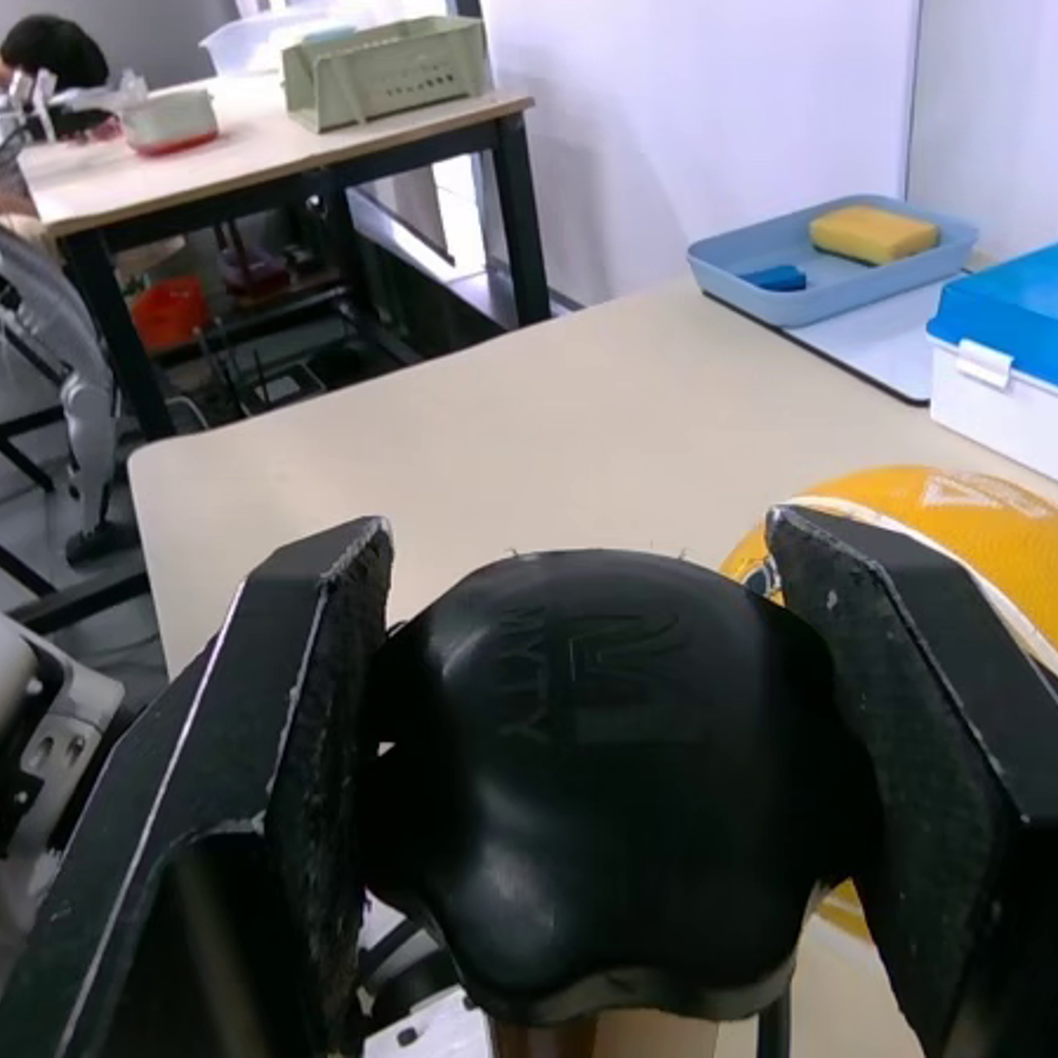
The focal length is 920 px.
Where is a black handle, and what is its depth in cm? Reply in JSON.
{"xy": [597, 741], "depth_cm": 7.1}
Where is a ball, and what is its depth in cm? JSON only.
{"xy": [1056, 611], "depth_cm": 27.6}
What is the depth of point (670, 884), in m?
0.07
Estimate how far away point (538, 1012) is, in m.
0.06
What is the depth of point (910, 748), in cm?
6.7
